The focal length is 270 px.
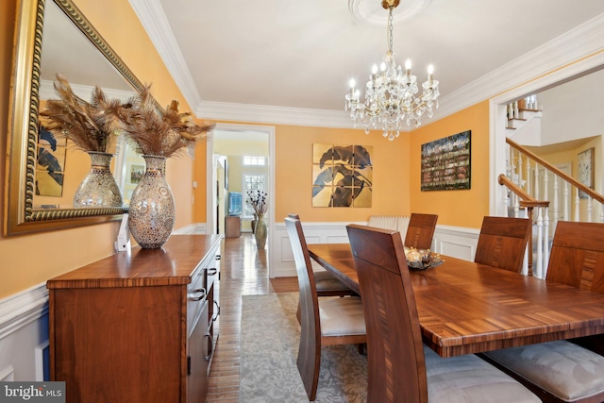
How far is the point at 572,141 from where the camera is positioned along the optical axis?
4020 millimetres

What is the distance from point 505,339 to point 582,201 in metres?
4.86

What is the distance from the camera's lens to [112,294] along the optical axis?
35.4 inches

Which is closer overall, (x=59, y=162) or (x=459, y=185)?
(x=59, y=162)

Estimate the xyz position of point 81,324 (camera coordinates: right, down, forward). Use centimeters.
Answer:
(-71, 40, 88)

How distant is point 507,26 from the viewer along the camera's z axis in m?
2.17

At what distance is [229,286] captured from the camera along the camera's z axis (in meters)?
3.75

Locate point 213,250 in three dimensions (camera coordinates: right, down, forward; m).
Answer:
(-0.52, 0.29, 1.61)

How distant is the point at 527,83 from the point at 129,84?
3.42 meters

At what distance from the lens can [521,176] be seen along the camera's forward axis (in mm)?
3414

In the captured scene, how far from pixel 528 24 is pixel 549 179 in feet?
11.0

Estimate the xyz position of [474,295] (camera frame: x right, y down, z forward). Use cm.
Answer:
(77, 42, 122)

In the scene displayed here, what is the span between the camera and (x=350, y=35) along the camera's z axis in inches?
89.9

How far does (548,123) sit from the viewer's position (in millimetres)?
4246

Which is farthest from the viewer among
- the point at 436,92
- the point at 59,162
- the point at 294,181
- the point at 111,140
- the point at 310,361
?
the point at 294,181

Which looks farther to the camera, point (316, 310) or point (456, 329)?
point (316, 310)

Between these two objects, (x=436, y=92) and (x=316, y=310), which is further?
(x=436, y=92)

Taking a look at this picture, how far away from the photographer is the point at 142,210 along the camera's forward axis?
1.32 metres

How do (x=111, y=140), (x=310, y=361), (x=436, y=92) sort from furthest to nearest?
(x=436, y=92) > (x=310, y=361) > (x=111, y=140)

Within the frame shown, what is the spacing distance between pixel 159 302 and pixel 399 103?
2126 mm

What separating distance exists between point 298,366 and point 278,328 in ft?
2.20

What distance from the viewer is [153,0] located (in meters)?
1.82

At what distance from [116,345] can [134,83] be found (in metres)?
1.44
